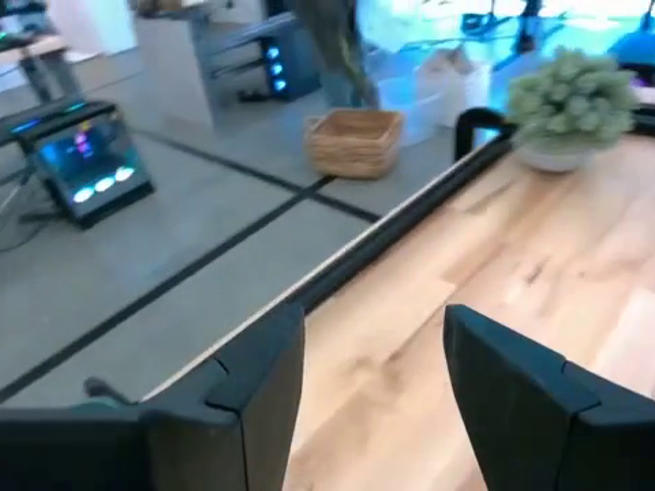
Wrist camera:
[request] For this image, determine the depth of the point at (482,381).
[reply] about 3.3 inches
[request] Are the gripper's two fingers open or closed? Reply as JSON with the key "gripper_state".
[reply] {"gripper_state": "open"}
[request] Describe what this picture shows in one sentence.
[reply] A robot gripper's dark fingers hover over a light wooden tabletop with a potted plant on it, while a woven basket and computer equipment sit on the grey floor in the blurry background.
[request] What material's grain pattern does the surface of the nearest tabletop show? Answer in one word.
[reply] Wood
